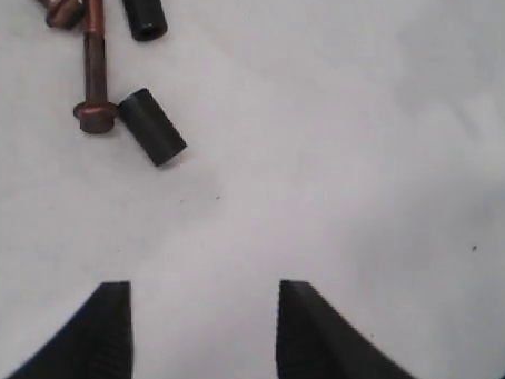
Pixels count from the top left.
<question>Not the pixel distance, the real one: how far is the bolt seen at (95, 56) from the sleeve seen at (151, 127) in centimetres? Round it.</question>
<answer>Around 4 cm.</answer>
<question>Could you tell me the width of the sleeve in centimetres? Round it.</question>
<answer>Looks like 2 cm.</answer>
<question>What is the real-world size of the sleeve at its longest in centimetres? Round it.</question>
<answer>around 4 cm</answer>
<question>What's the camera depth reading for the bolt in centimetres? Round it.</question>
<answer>Its depth is about 26 cm.</answer>
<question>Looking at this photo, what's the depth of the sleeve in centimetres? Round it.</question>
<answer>26 cm, roughly.</answer>
